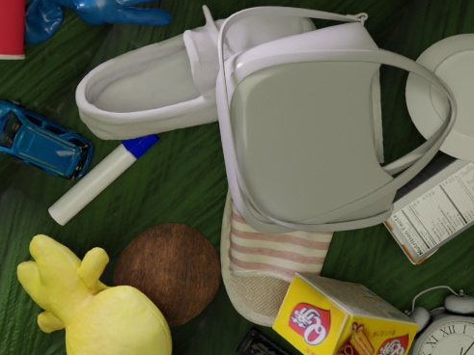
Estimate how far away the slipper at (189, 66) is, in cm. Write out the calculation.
Edges: (96, 136), (310, 19)
Real span across the line of sight ≈ 23.8 cm
Apparent span = √((310 − 96)² + (136 − 19)²) = 244 px
Focal length ≈ 890 px
Distance = focal length × real span / apparent span = 890 × 23.8 / 244 = 86.8 cm
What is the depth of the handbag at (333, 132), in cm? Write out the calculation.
Edges: (217, 116), (456, 116)
Real span across the line of sight ≈ 21.7 cm
Apparent span = 456 − 217 = 239 px
Distance = focal length × real span / apparent span = 890 × 21.7 / 239 = 80.8 cm
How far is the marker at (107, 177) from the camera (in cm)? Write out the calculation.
Edges: (55, 222), (154, 134)
Real span across the line of sight ≈ 13.4 cm
Apparent span = √((154 − 55)² + (222 − 134)²) = 132 px
Distance = focal length × real span / apparent span = 890 × 13.4 / 132 = 90.3 cm
